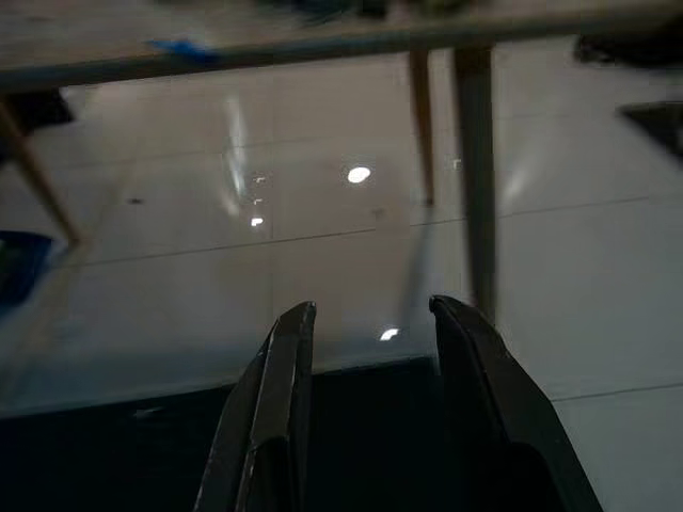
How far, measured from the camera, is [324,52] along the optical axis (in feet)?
1.08

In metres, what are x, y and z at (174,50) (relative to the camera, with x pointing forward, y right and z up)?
(0.321, -0.125, 0.151)

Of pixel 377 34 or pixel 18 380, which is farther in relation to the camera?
pixel 18 380

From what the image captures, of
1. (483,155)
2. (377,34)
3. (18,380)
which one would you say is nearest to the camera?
(377,34)

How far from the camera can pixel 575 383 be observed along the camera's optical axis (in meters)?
0.85

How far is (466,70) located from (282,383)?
445 millimetres

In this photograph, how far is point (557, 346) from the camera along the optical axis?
90.4 centimetres

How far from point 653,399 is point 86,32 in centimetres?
103.6

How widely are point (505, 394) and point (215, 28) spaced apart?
354 millimetres

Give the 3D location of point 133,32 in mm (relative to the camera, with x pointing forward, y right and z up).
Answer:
(354, -171, 181)

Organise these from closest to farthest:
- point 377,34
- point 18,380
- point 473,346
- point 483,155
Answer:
point 473,346
point 377,34
point 483,155
point 18,380

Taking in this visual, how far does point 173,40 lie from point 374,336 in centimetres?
74.7

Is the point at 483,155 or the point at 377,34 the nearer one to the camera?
the point at 377,34

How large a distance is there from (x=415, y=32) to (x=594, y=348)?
0.83m

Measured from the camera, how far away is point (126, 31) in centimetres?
35.9

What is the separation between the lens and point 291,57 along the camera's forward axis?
0.33 m

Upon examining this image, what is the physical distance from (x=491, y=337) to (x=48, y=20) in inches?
19.84

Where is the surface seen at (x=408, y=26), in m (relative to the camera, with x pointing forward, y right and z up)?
(0.314, 0.048, 0.165)

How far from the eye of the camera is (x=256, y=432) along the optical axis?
6.8 cm

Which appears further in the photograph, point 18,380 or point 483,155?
point 18,380

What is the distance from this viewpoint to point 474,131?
48.4 centimetres

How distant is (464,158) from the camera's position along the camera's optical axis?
514 mm

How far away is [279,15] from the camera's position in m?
0.35
